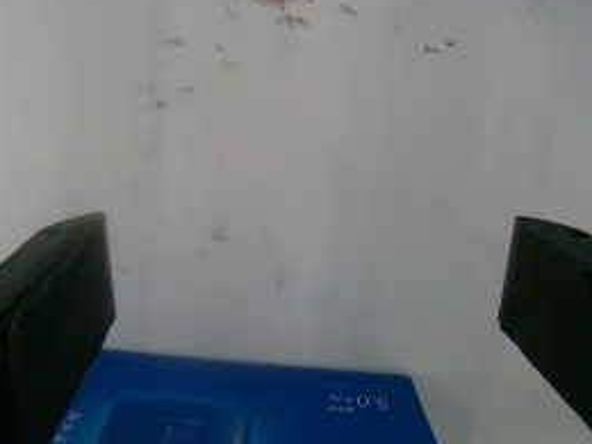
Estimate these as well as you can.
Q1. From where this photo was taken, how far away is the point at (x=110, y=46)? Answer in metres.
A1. 0.238 metres

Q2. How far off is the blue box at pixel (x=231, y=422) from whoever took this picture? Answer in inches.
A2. 9.4 inches

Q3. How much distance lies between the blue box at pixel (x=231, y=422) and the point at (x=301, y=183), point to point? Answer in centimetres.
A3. 12.4 centimetres

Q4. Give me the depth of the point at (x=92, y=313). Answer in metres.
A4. 0.087 metres

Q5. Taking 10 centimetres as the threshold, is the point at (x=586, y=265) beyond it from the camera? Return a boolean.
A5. false

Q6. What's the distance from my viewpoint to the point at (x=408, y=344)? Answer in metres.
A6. 0.292 metres

